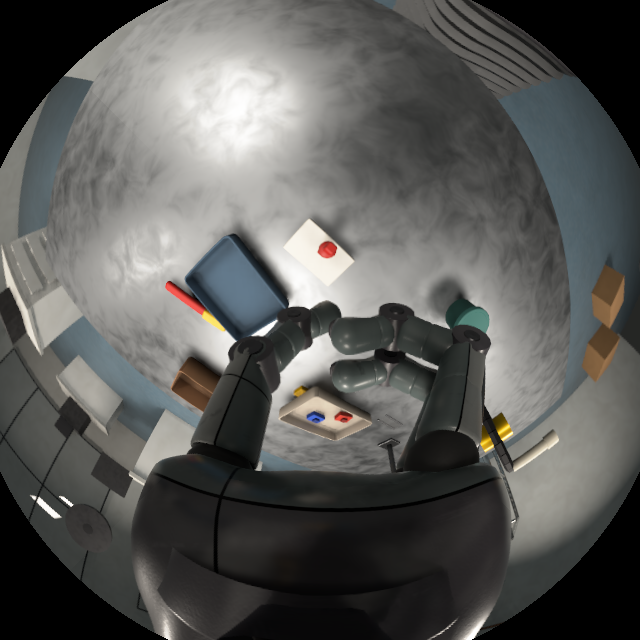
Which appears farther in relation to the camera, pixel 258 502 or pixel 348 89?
pixel 348 89

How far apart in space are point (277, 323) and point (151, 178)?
0.361m

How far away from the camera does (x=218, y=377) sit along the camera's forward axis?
0.408 metres

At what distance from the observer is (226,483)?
0.028 m

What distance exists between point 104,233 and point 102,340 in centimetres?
244.5

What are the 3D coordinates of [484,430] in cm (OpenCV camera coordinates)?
(28.7, 19.2, 25.8)

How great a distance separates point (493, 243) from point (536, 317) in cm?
25.5

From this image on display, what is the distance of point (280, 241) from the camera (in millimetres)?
277

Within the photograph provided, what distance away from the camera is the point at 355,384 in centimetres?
9.1

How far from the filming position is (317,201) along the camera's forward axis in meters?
0.248

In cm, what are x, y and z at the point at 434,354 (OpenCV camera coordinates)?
(4.4, 1.3, 7.3)

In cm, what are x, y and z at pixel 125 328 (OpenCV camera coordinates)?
(-47.6, 2.1, 36.9)

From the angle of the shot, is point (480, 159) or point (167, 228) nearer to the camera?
point (480, 159)

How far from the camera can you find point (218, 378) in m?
0.406

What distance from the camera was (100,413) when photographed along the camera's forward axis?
166.4 centimetres

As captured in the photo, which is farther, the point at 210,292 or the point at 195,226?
the point at 210,292

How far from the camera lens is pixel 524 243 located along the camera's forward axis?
0.790 ft

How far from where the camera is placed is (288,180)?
0.234 meters

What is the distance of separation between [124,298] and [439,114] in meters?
0.664

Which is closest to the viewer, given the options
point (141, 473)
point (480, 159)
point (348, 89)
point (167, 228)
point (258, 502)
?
point (258, 502)

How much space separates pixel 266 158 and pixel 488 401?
754 millimetres

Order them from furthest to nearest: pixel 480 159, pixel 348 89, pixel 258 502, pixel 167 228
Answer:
pixel 167 228, pixel 480 159, pixel 348 89, pixel 258 502

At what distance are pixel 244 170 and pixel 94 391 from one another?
3805 mm
